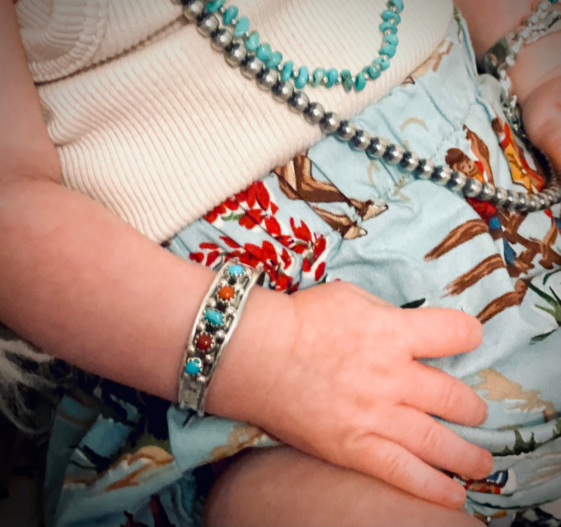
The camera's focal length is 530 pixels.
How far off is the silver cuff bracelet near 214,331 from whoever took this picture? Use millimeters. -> 135
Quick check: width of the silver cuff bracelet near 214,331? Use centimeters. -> 1.0
